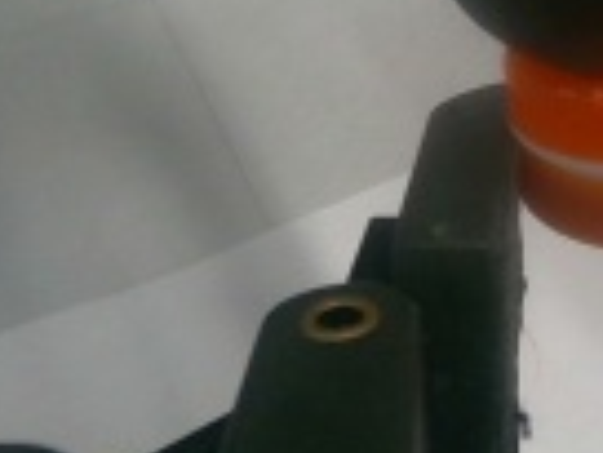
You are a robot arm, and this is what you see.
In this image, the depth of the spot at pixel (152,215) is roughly 224 mm.
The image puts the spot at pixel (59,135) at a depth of 247 mm.
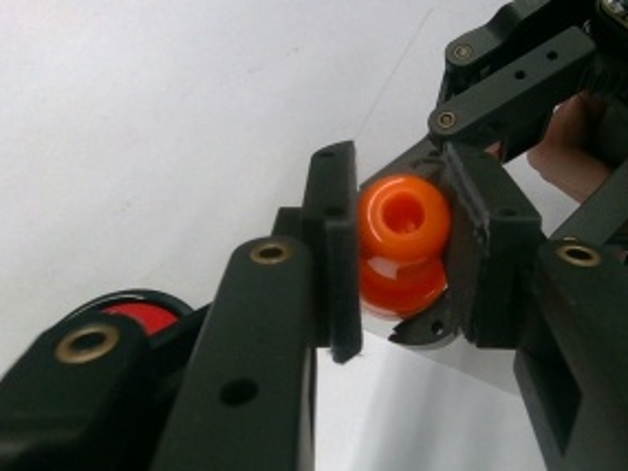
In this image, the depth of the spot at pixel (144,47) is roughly 329 mm.
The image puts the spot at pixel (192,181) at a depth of 264 mm.
